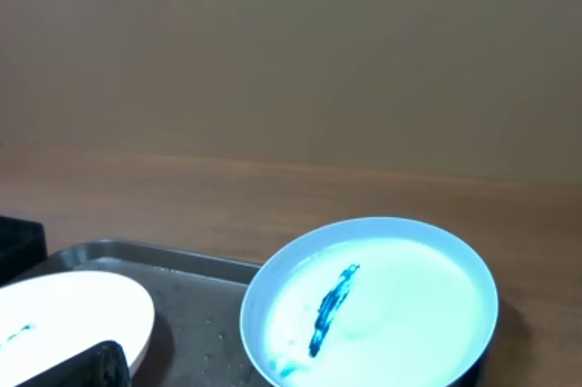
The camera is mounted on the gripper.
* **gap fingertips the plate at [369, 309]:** 11.3 inches
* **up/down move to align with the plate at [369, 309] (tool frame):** 6.7 inches down
